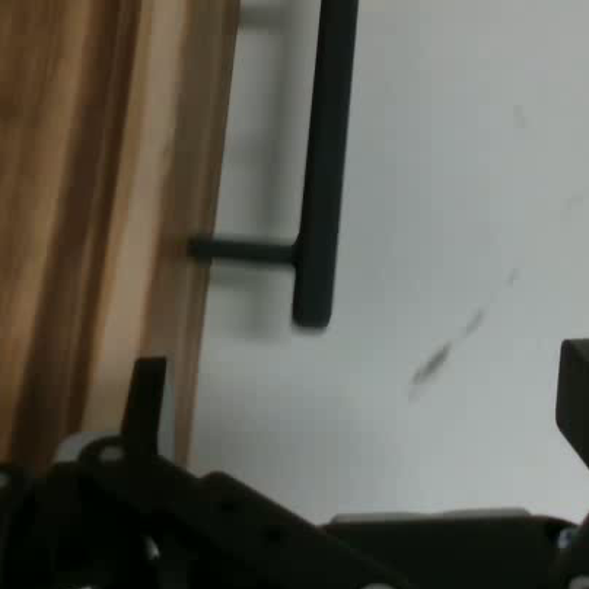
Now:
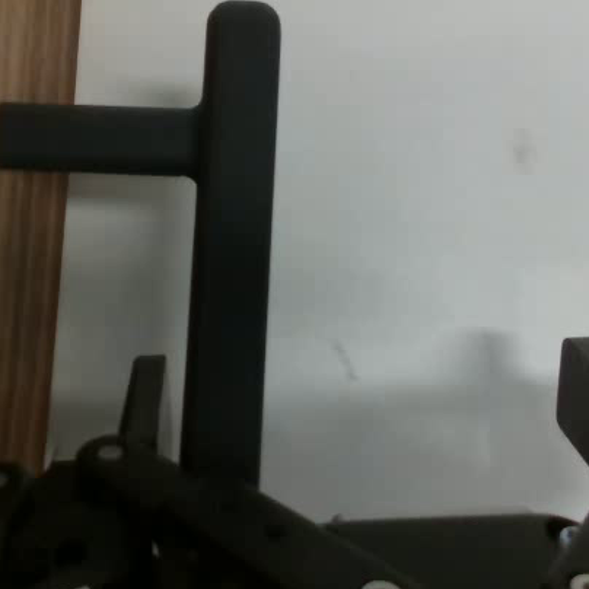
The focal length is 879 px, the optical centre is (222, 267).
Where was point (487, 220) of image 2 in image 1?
out of view
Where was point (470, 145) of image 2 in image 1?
out of view
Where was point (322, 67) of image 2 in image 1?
out of view
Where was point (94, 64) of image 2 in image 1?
out of view
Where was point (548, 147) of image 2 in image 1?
out of view
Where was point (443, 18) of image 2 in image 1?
out of view
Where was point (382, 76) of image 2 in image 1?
out of view
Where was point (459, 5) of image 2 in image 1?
out of view
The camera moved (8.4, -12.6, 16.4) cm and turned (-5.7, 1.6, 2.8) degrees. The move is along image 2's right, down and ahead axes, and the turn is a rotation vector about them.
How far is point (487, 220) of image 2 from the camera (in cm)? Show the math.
Match in image 1: out of view, so can't triangulate
Depth ≈ 21.8 cm
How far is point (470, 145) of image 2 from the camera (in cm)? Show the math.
Match in image 1: out of view, so can't triangulate
Depth ≈ 22.2 cm
